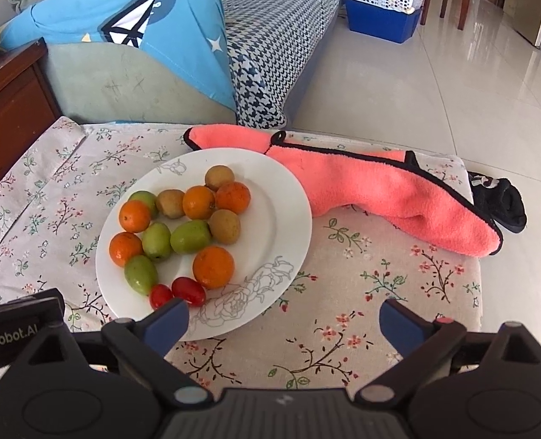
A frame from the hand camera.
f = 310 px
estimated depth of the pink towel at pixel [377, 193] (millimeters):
262
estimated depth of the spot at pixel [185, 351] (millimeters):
217
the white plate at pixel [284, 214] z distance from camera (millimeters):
274
